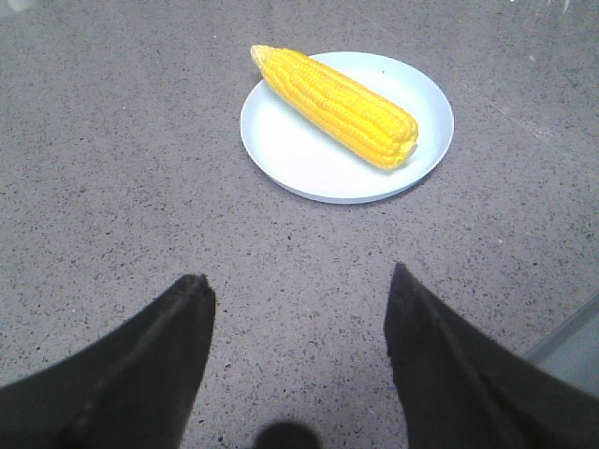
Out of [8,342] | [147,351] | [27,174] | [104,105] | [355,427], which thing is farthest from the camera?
[104,105]

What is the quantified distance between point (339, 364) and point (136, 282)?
0.511 feet

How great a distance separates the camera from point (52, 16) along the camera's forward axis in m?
0.565

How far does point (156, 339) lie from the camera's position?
3.42 inches

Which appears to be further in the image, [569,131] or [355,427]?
[569,131]

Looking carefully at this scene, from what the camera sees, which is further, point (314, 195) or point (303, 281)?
point (314, 195)

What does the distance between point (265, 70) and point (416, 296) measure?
1.127ft

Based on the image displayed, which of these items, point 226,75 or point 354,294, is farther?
point 226,75

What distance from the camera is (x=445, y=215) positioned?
1.170ft

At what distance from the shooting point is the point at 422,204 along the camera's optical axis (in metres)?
0.364

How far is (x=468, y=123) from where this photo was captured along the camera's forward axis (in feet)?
1.370

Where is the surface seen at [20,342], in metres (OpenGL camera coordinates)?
(-0.188, -0.093, -0.310)

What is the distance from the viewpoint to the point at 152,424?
8.6 cm

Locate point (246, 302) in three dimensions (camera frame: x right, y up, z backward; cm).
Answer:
(-3.7, -6.9, -32.0)

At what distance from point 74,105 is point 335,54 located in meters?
0.263

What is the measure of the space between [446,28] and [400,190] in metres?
0.252

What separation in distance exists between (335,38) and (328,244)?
10.57 inches

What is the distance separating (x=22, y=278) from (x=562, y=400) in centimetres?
36.5

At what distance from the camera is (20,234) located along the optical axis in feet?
1.194

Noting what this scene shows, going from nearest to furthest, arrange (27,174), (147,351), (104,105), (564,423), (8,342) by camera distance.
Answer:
(564,423) → (147,351) → (8,342) → (27,174) → (104,105)

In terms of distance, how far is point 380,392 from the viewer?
0.280 metres

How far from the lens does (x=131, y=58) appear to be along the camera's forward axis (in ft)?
1.647

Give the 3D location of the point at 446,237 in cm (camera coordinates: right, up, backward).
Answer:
(11.0, -2.5, -34.5)
